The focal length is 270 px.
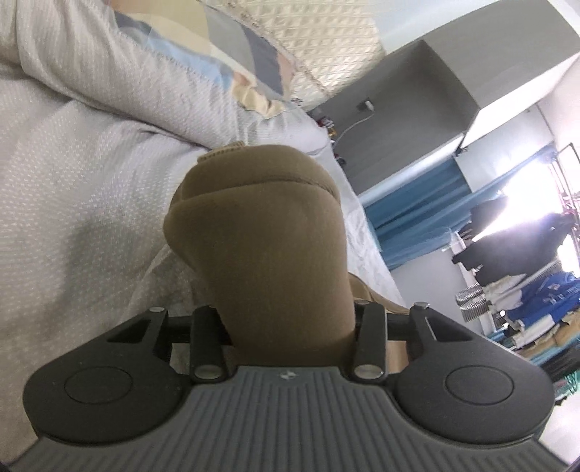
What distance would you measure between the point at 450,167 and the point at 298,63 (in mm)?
1857

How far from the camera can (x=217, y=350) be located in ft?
0.228

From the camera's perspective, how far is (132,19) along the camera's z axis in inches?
8.90

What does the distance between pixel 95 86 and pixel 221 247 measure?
0.266 meters

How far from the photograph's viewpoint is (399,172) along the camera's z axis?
154.9 centimetres

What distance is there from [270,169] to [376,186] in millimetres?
1665

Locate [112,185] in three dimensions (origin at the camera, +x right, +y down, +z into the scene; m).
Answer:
(-0.173, -0.041, 0.225)

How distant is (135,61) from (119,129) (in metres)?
0.081

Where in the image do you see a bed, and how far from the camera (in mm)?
(73, 217), 174 mm

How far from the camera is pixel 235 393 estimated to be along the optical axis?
0.053 meters

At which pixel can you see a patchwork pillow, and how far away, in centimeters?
(203, 58), 34.0 centimeters

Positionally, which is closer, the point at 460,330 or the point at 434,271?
the point at 460,330

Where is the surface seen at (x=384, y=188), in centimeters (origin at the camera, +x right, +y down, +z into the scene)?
(69.9, -28.1, 190.2)

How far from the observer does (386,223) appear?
2416 millimetres

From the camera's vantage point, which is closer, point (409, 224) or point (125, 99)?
point (125, 99)

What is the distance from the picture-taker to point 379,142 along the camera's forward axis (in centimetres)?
154.7

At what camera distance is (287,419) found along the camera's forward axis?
0.045 m

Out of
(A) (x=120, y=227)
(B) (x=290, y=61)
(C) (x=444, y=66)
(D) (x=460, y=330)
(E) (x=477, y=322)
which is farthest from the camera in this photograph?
(E) (x=477, y=322)

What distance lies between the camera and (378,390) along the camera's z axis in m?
0.053
